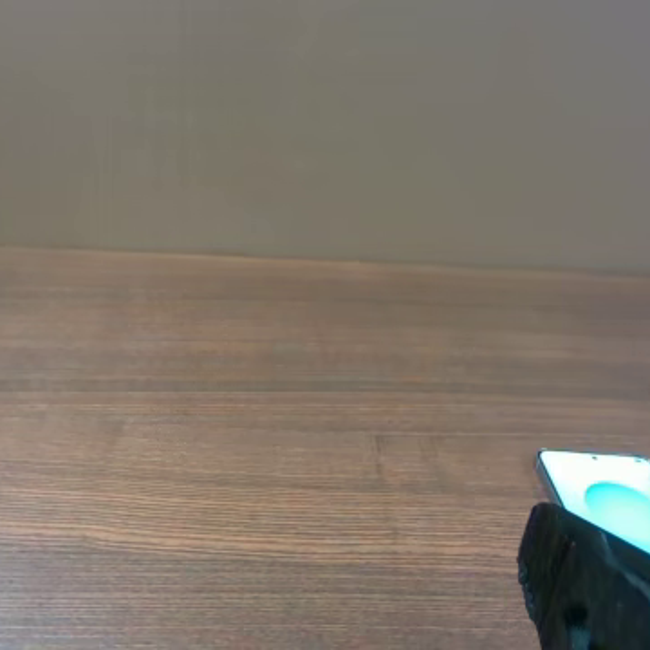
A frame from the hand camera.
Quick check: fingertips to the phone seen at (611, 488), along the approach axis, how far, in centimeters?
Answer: 19 centimeters.
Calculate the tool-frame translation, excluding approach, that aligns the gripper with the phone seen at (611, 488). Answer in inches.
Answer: Right by 8 inches / down by 6 inches.
